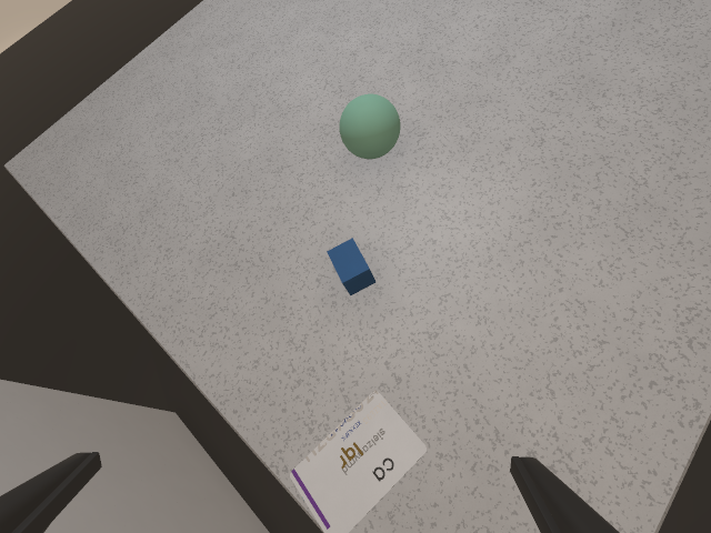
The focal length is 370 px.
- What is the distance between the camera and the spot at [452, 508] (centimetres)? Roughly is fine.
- 23 cm.
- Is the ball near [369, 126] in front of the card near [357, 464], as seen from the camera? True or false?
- False.
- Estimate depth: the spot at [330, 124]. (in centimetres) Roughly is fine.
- 43 cm.
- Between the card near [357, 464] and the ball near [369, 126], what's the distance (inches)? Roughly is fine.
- 11 in.
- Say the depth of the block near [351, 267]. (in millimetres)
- 301 mm.
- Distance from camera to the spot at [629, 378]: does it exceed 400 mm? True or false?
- False.
